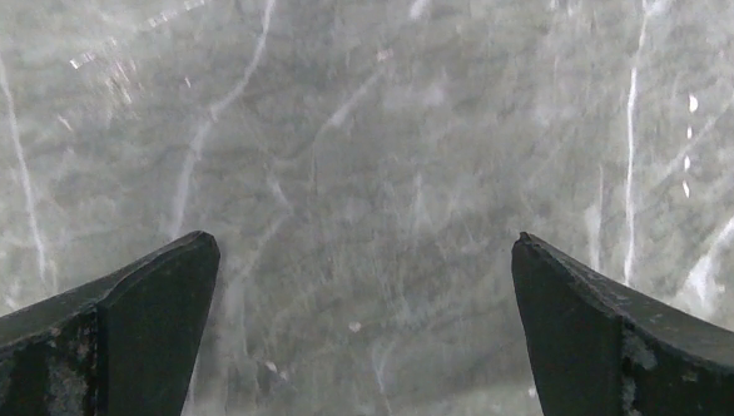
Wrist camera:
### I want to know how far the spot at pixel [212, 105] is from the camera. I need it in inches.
Roughly 6 inches

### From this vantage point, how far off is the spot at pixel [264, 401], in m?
Roughly 0.16 metres

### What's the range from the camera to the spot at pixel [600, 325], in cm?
Roughly 9 centimetres

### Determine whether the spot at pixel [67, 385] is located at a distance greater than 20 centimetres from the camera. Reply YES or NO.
NO

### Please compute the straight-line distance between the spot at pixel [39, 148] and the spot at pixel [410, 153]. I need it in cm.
Roughly 11 centimetres

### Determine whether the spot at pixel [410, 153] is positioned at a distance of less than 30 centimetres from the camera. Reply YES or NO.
YES

